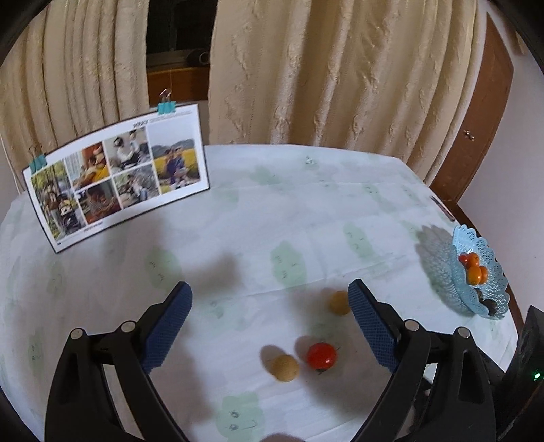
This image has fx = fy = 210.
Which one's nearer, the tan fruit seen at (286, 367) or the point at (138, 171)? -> The tan fruit seen at (286, 367).
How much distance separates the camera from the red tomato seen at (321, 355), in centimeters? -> 16.4 centimeters.
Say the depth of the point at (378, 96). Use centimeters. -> 63.7 centimeters.
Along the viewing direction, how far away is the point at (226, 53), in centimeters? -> 40.5 centimeters.
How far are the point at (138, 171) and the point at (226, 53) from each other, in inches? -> 16.2 inches.
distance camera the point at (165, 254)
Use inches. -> 9.3 inches.
